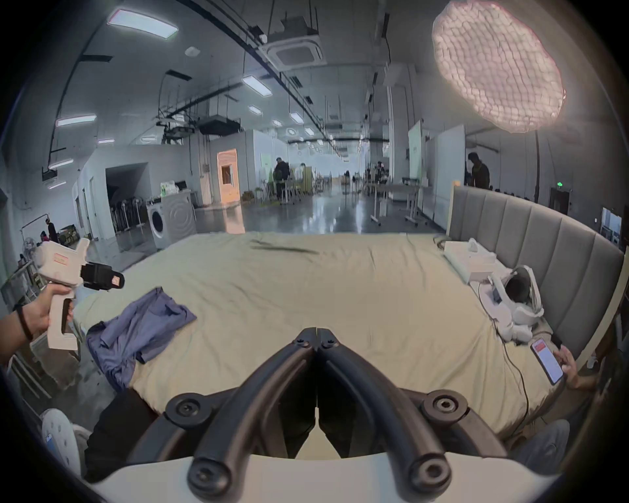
What distance separates pixel (x=379, y=357) from the camera, in feet?
Answer:
1.1
Between pixel (x=256, y=177) and pixel (x=362, y=91), what's the distance, in feet?
Answer:
17.3
what is distance of pixel (x=256, y=177) to the camera
Answer in feet.
Answer:
20.9
Let me know the depth of pixel (x=259, y=220). Answer in feet.
Answer:
12.9
Could you estimate how far pixel (x=432, y=389) is from the camera, in feet?
Answer:
0.8
Camera-to-pixel (x=191, y=178) range, in feet?
Answer:
19.8
Given pixel (x=448, y=246) and pixel (x=362, y=91), return the one farther from the camera.
Answer:
pixel (x=362, y=91)
Roughly how far is pixel (x=379, y=357) from pixel (x=191, y=178) in the actual scene, in feet?
Answer:
27.0
